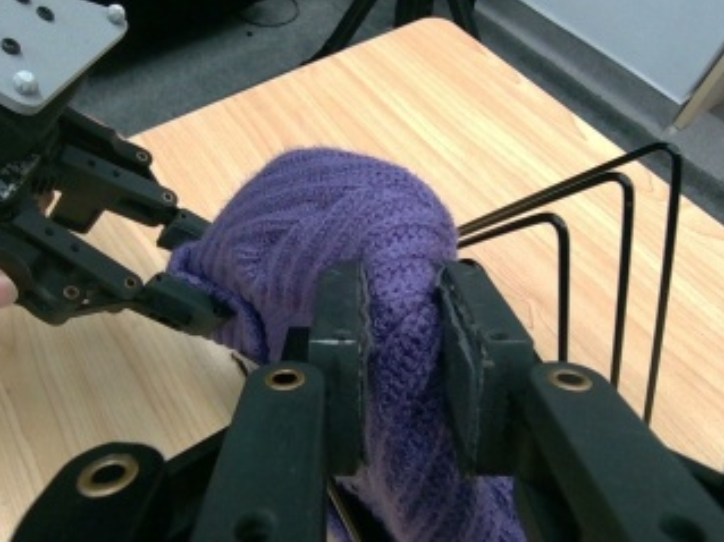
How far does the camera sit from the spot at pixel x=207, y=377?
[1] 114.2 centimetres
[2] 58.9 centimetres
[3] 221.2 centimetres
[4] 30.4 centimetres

4

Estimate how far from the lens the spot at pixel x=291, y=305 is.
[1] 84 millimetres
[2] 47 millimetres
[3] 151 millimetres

3

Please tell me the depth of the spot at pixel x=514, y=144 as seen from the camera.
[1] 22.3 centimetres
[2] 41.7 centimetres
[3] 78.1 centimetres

2

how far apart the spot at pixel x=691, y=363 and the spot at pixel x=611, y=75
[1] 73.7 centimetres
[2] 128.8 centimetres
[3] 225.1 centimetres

2

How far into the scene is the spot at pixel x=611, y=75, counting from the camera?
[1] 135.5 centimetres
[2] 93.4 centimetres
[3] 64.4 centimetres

1

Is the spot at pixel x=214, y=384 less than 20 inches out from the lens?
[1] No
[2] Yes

2

